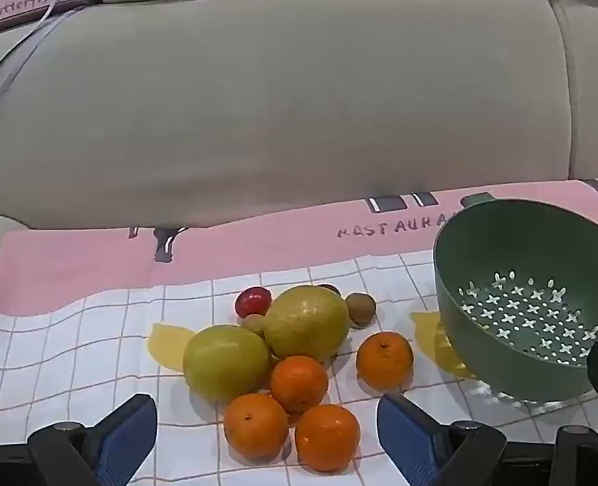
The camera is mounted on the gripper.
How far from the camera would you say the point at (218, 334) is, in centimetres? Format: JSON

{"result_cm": 36.6}

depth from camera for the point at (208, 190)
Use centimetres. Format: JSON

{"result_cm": 59.9}

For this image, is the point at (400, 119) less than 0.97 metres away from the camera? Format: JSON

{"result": true}

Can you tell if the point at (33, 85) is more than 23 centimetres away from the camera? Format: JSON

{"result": true}

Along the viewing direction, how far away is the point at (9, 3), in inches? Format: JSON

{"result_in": 22.6}

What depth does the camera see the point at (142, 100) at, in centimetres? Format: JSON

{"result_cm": 56.3}

